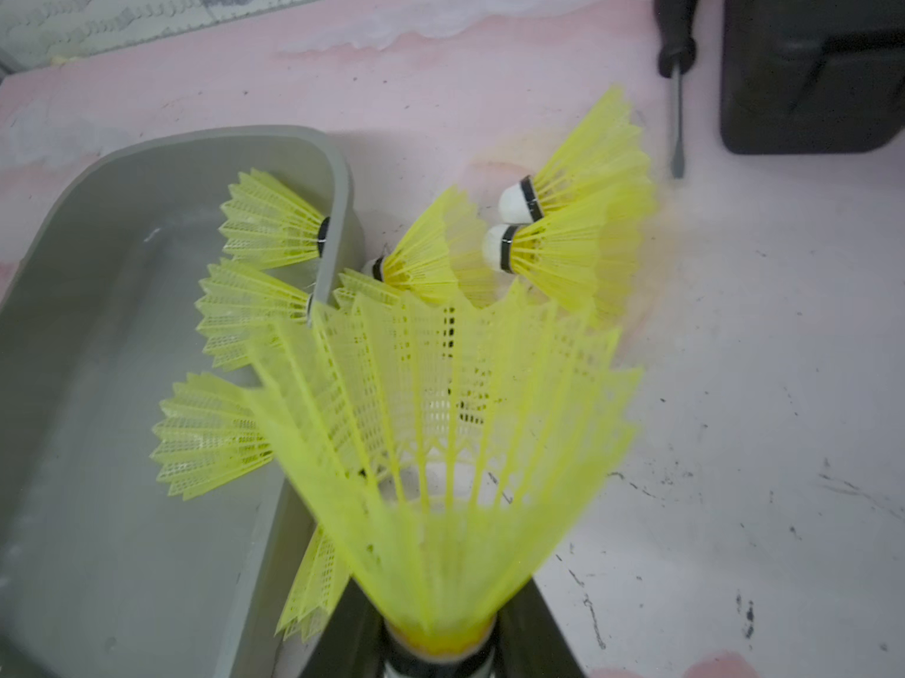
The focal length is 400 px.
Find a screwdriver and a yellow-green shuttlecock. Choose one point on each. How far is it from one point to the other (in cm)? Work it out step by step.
Screwdriver: at (684, 58), depth ≈ 23.6 cm
Yellow-green shuttlecock: at (212, 447), depth ≈ 20.5 cm
Gap in the image plane ≈ 33.7 cm
Depth gap = 23.6 - 20.5 = 3.1 cm
Distance = √(gap in the image plane² + depth gap²) = √(33.7² + 3.1²) = 33.8 cm
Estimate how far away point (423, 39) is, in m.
0.328
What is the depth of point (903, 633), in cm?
14.4
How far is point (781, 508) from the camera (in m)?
0.165
